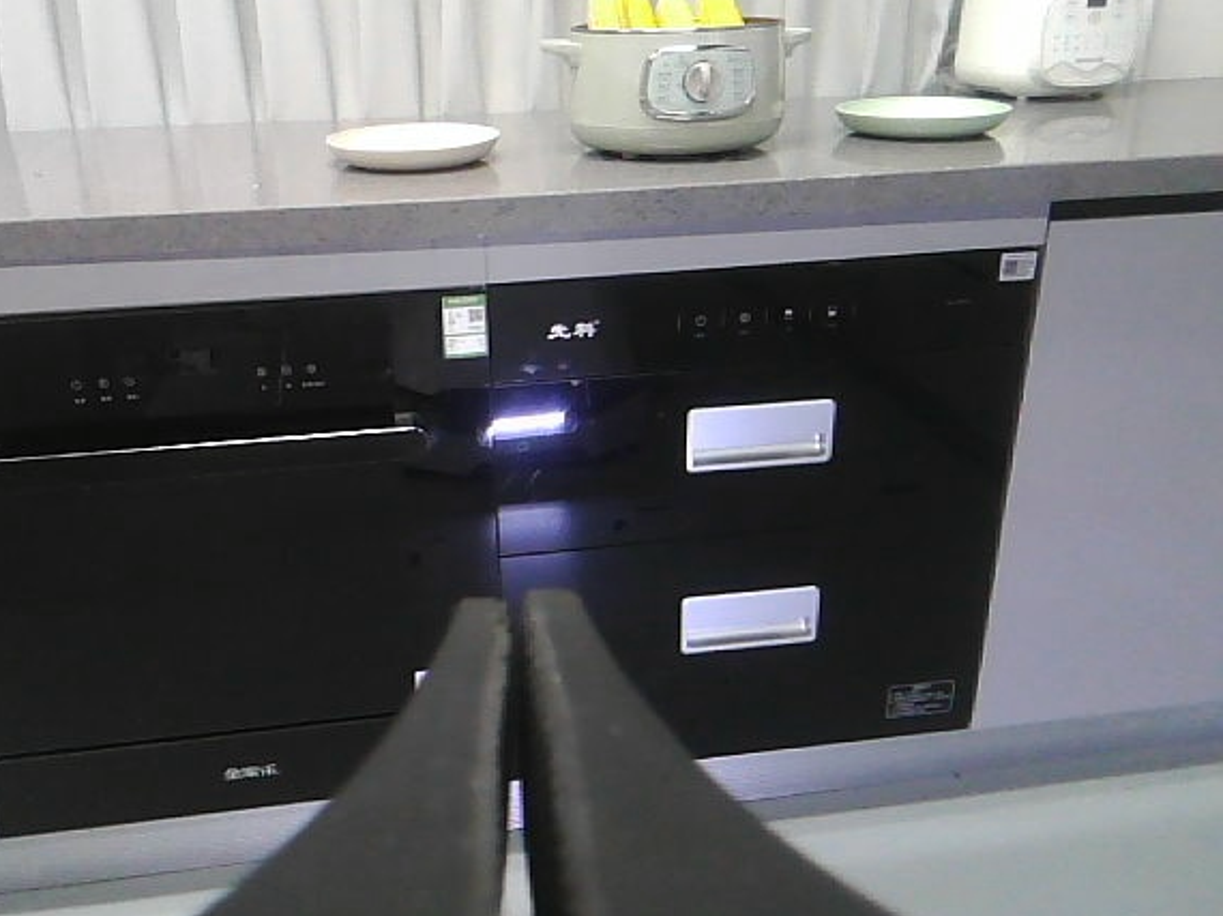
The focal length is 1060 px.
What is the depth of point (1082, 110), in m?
1.413
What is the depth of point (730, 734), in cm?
133.0
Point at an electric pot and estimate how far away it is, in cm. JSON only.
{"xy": [657, 91], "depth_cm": 111.0}
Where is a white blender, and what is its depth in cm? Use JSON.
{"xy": [1048, 9], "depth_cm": 144.9}
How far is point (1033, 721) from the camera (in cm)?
138.2
